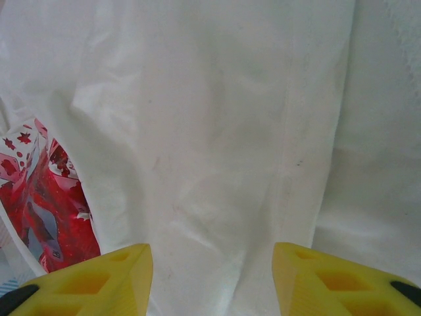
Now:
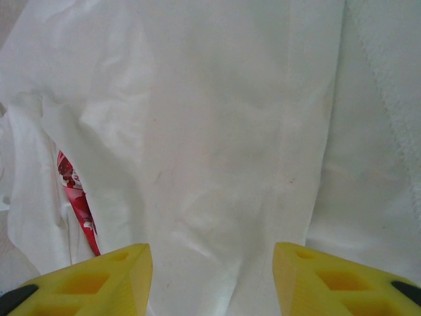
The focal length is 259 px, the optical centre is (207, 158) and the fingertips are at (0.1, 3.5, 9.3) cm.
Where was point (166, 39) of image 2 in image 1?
[156, 9]
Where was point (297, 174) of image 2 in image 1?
[304, 156]
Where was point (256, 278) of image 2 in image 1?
[261, 269]
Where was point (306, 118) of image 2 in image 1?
[315, 91]
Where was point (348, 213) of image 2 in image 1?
[364, 198]
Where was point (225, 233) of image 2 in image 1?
[227, 222]
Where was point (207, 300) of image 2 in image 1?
[210, 291]
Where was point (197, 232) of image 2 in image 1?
[197, 221]
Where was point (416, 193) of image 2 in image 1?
out of view
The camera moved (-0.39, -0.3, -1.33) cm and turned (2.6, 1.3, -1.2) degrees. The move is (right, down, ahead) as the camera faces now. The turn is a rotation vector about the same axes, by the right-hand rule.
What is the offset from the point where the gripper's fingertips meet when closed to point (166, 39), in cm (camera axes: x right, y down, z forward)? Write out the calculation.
Same point in image 1: (156, 9)
Lens distortion: small
Corrected for the turn = (156, 9) rotated by (-2.6, -1.3, 1.2) degrees = (154, 23)
Parallax in y = 23 - 39 = -16 px
Pixels from centre = 23 - 158 = -135 px
Depth = (focal length * move down - pixels from centre * move ahead) / parallax = (259 * (-0.3) - (-135) * (-1.33)) / (-16) = (-77.7 - 179.55) / (-16) = -257.25 / (-16) = 16.1 cm
Right of the camera = (x - centre x) * depth / focal length = (166 - 207) * 16.1 / 259 = -2.5 cm
Down from the camera = (y - centre y) * depth / focal length = (39 - 158) * 16.1 / 259 = -7.4 cm
From the fingertips = (right, down, depth) - fingertips = (-2.5, -7.4, 16.1) - (0.1, 3.5, 9.3) = (-2.6, -10.9, 6.8) cm
If I closed now, would that point be between the fingertips? no
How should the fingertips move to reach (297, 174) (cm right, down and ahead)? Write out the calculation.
Same point in image 1: (304, 156)
Lens distortion: small
Corrected for the turn = (304, 156) rotated by (-2.6, -1.3, 1.2) degrees = (297, 170)
Parallax in y = 170 - 174 = -4 px, too small to triangulate
Estimated depth ~ 12.9 cm
Right of the camera = (x - centre x) * depth / focal length = (297 - 207) * 12.9 / 259 = 4.5 cm
Down from the camera = (y - centre y) * depth / focal length = (174 - 158) * 12.9 / 259 = 0.8 cm
From the fingertips = (right, down, depth) - fingertips = (4.5, 0.8, 12.9) - (0.1, 3.5, 9.3) = (4.4, -2.7, 3.6) cm
If I closed now, would that point be between the fingertips? no
